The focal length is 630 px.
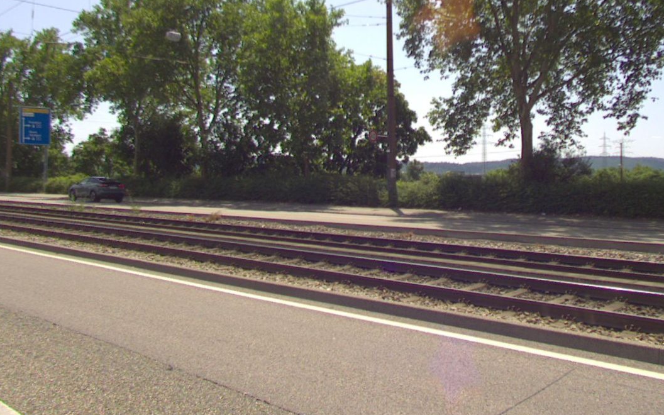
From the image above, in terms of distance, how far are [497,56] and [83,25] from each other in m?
35.4

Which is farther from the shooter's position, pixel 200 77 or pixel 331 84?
pixel 200 77

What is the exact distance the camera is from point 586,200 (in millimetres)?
25205

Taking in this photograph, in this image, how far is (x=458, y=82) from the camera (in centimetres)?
2969

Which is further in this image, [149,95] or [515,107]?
[149,95]

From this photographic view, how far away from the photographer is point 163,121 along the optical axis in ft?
183

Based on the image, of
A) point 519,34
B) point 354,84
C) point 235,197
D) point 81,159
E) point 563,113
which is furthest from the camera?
point 81,159

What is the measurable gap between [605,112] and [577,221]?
17.7 feet

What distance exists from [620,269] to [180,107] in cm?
4820

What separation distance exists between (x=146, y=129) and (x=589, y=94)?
3794cm

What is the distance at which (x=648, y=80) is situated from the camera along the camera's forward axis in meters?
25.2

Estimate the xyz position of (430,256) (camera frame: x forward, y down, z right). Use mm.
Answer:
(11689, 897, 1845)

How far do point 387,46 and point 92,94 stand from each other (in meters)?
26.0

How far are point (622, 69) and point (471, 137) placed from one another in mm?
8520

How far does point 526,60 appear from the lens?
95.6ft

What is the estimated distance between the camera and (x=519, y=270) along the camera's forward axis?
31.1 ft

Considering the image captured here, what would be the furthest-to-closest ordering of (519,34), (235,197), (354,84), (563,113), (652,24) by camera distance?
(235,197) > (354,84) > (519,34) > (563,113) > (652,24)

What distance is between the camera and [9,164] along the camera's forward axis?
222 ft

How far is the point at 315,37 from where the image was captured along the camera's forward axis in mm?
36848

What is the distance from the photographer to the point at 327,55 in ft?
121

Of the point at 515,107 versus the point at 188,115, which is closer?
the point at 515,107

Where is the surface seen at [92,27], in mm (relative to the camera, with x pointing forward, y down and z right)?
(49865, -13702, -18693)

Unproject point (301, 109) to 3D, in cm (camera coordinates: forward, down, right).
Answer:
(3895, -592, -184)
